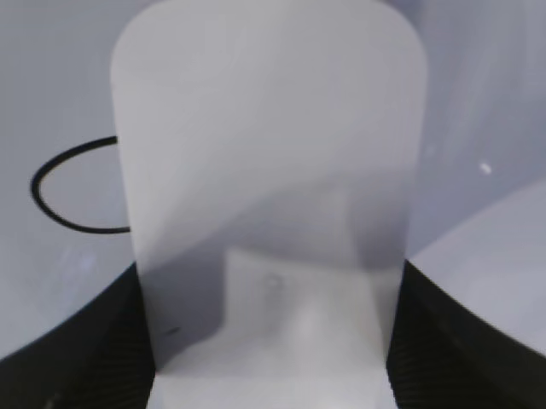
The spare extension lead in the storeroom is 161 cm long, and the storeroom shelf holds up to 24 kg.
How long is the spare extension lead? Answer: 161 cm
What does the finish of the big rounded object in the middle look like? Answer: It looks smooth and plain, with patches of lighter and darker grey across it.
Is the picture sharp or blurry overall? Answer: It is fairly blurry overall, with soft edges and little fine detail.
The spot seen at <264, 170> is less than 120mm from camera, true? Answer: Yes
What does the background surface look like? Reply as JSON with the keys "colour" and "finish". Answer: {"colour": "pale bluish grey", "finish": "smooth with soft reflections"}
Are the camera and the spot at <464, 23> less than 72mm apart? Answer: No
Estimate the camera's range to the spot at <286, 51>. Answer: Somewhere near 79mm.
